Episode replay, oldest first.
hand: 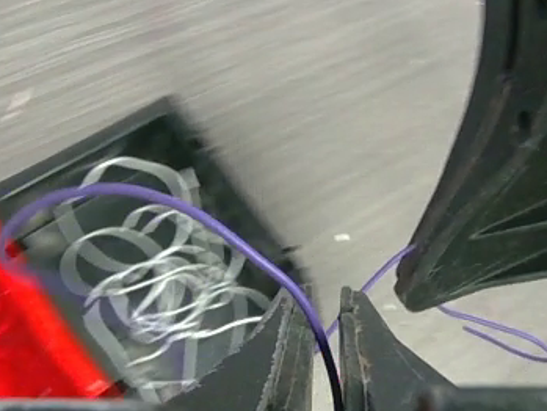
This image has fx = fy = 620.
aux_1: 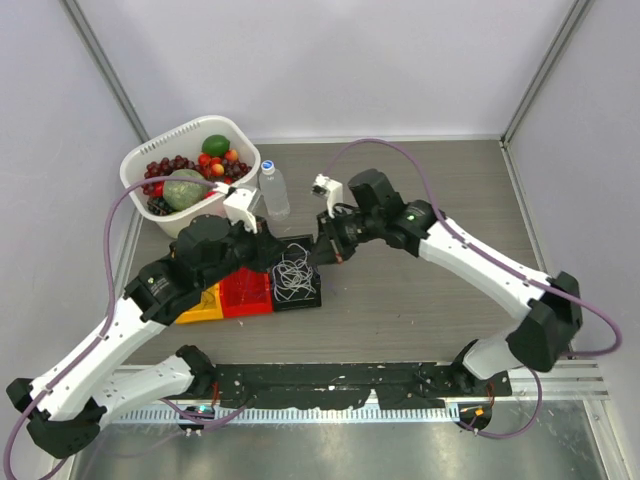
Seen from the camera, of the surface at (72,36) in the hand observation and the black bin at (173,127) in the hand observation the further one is the surface at (72,36) in the hand observation.
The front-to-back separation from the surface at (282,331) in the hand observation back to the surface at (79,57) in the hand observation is 34 cm.
